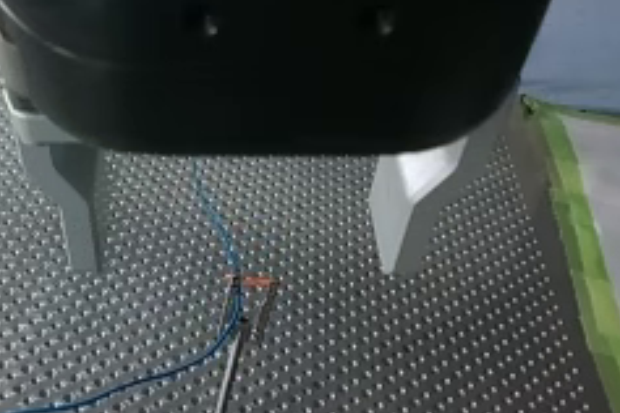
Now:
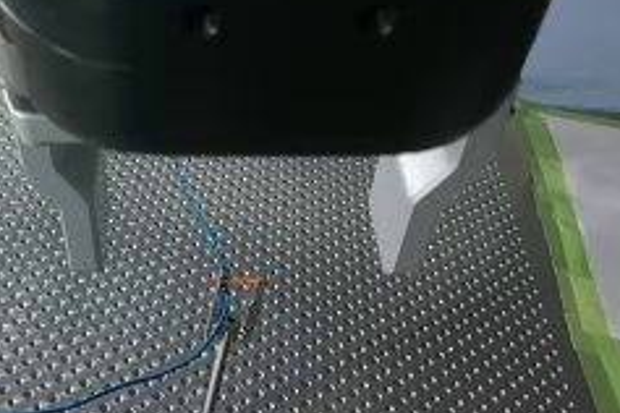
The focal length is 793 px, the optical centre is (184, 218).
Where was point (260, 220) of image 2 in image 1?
[274, 222]
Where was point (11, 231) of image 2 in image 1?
[28, 232]
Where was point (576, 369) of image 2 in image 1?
[592, 372]
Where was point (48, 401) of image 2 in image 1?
[63, 400]
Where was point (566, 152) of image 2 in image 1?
[584, 154]
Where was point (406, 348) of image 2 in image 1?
[420, 350]
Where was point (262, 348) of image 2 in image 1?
[275, 349]
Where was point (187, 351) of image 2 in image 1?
[200, 351]
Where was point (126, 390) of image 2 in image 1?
[140, 389]
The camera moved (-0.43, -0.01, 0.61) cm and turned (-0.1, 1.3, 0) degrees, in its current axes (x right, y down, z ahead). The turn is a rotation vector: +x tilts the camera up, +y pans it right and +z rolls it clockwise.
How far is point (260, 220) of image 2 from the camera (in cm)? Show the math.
Match in image 1: (274, 222)
Lens distortion: small
With the camera's turn undone = (274, 222) rotated by (0.1, -1.3, 0) degrees = (256, 221)
Disparity in x = 256 − 260 = -4 px, too small to triangulate
Depth ≈ 82.3 cm
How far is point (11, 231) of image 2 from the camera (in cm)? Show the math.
Match in image 1: (28, 232)
Lens distortion: small
With the camera's turn undone = (28, 232) rotated by (0.1, -1.3, 0) degrees = (9, 231)
Disparity in x = 9 − 11 = -2 px, too small to triangulate
Depth ≈ 76.1 cm
